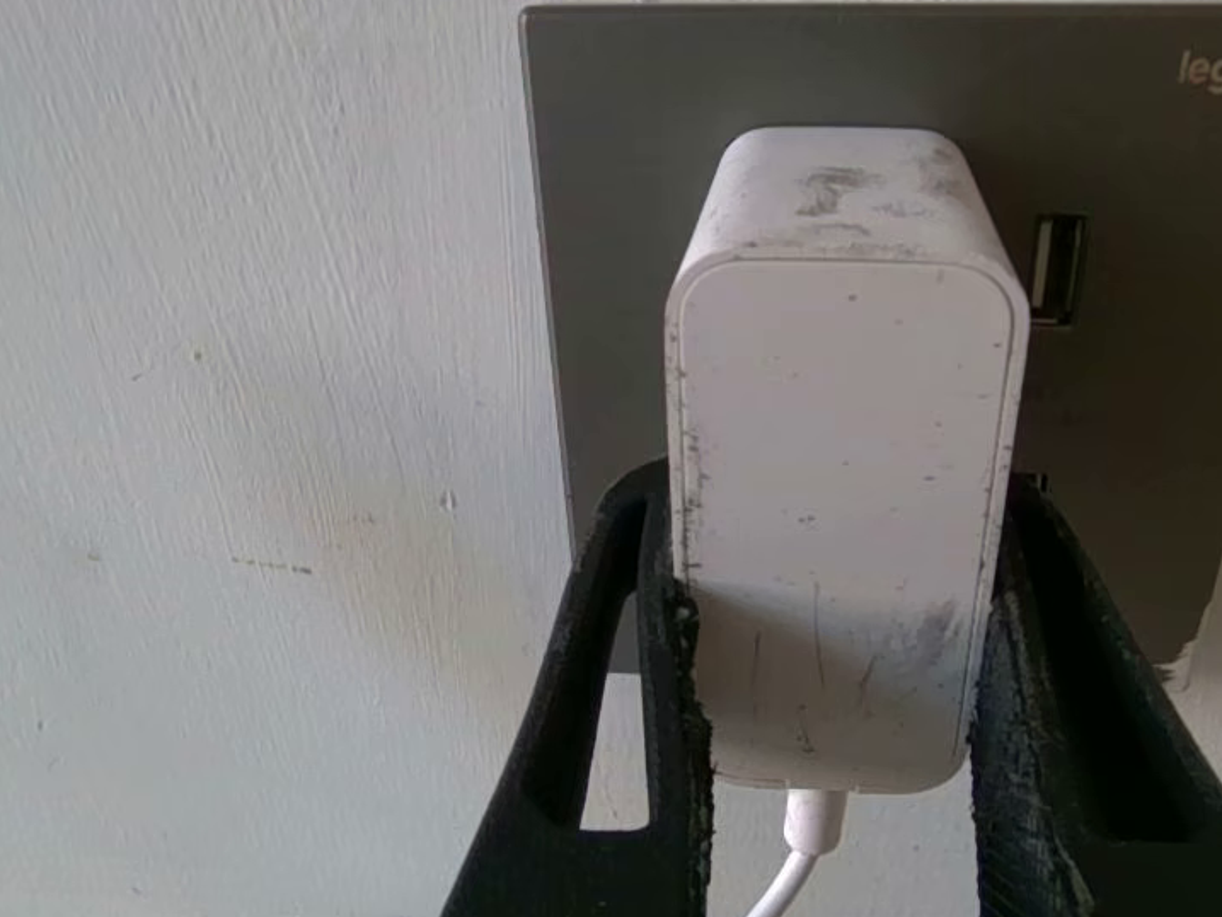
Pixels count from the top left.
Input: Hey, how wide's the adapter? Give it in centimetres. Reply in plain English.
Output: Maybe 3.1 centimeters.
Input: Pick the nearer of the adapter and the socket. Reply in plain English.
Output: The adapter is nearer.
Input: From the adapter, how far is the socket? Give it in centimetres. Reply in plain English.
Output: Around 6.1 centimeters.
